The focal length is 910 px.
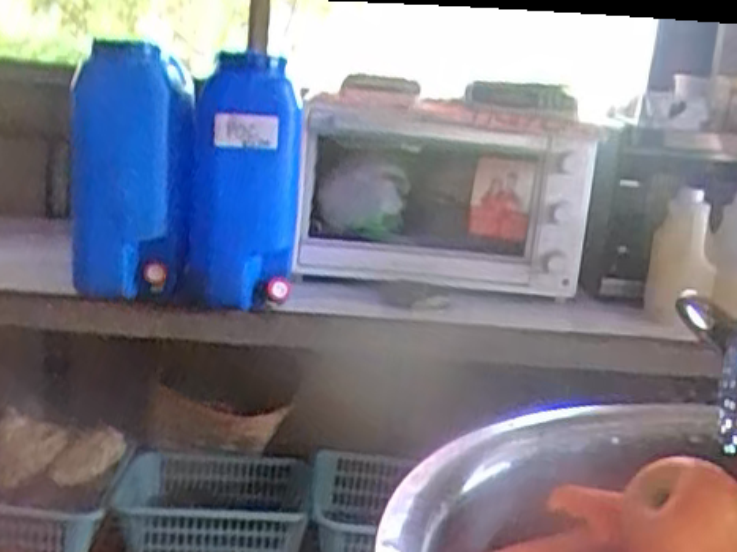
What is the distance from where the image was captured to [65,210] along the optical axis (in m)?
1.959

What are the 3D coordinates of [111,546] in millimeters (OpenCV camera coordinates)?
(-496, 522, 1767)

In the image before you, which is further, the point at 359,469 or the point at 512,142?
the point at 359,469

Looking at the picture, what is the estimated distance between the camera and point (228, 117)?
1.478m

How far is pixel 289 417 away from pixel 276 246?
1.581 ft

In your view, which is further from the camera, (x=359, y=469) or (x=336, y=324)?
(x=359, y=469)

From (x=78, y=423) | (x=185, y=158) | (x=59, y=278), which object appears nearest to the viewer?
(x=185, y=158)

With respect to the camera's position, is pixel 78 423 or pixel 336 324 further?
pixel 78 423

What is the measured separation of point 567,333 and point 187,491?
0.939 meters

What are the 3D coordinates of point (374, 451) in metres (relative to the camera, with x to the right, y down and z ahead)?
(0.014, 0.387, 2.000)

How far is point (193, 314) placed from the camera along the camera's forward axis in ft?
5.151

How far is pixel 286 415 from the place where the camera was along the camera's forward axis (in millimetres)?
1904

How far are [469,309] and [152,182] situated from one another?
70.7 cm

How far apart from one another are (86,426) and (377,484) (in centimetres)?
68.6

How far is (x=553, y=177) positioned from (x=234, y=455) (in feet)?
3.034

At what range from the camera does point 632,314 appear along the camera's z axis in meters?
1.728

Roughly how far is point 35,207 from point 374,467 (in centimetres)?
92.6

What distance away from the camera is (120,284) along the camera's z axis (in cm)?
155.2

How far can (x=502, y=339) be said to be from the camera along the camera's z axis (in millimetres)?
1843

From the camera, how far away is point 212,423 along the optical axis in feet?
6.553

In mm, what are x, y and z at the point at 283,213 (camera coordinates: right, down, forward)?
(-145, -106, 1552)

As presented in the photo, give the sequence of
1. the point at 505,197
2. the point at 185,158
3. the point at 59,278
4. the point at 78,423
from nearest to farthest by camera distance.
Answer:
the point at 185,158 < the point at 505,197 < the point at 59,278 < the point at 78,423

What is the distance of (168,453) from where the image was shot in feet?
6.922
